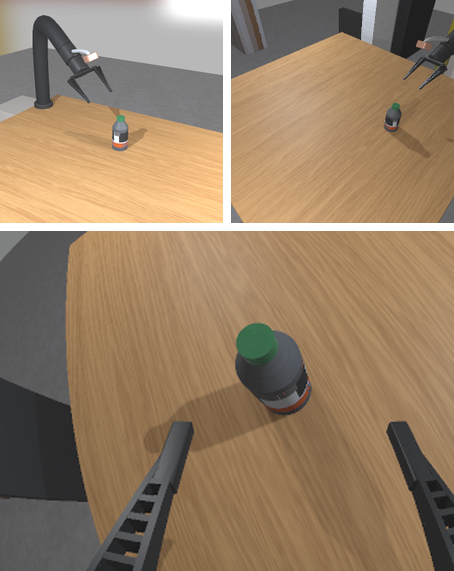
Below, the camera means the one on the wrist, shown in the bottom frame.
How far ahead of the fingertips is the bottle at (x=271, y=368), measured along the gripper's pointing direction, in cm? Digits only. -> 10.0
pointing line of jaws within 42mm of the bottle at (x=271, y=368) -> yes
